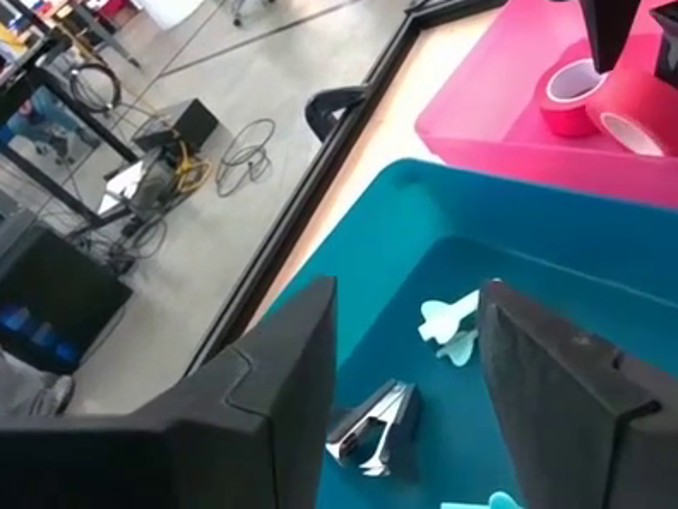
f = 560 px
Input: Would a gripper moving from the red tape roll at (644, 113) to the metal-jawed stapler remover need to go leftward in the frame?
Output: Yes.
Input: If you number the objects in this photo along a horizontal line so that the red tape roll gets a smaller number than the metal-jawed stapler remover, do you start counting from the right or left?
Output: Right.
